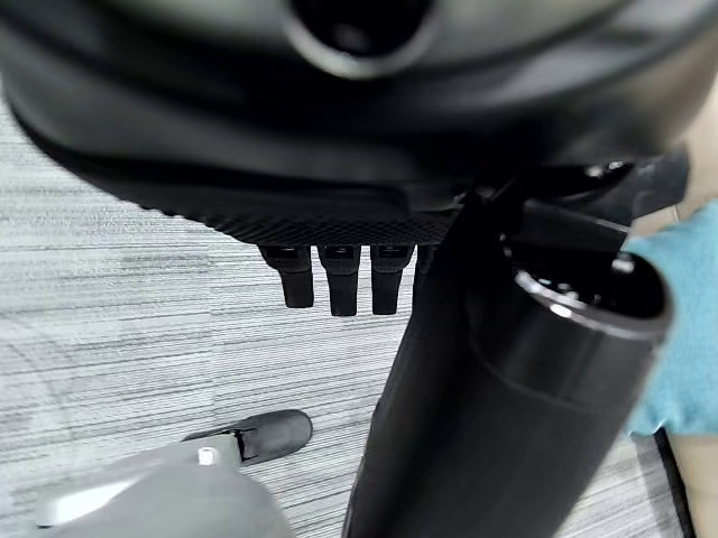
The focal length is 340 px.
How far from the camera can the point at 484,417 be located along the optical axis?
0.063 metres

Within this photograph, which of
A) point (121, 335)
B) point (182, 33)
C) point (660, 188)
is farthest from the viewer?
point (121, 335)

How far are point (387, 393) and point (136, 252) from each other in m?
0.616

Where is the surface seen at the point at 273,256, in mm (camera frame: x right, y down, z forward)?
(-37, -9, 122)

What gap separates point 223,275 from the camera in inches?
22.62

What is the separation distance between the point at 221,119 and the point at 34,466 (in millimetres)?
704

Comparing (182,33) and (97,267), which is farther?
(97,267)

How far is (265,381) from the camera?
0.568 meters

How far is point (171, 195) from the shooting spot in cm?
6.2

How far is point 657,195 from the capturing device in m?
0.064

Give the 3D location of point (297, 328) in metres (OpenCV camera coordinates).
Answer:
(-0.135, 0.081, 0.589)

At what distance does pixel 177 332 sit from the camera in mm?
551

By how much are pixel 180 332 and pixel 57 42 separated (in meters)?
0.589

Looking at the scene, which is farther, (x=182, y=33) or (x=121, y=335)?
(x=121, y=335)

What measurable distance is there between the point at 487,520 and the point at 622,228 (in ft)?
0.204

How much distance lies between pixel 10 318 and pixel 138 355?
0.190 meters

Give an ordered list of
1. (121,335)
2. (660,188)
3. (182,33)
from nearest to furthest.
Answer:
(182,33), (660,188), (121,335)

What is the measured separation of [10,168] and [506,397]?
2.565 feet

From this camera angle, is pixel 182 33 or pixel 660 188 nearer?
pixel 182 33

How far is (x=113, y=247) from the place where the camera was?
549 mm

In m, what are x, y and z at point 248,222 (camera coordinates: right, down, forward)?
(-0.028, -0.013, 0.074)

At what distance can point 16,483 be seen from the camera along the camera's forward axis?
47.6cm

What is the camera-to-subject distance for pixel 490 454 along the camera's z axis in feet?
0.210
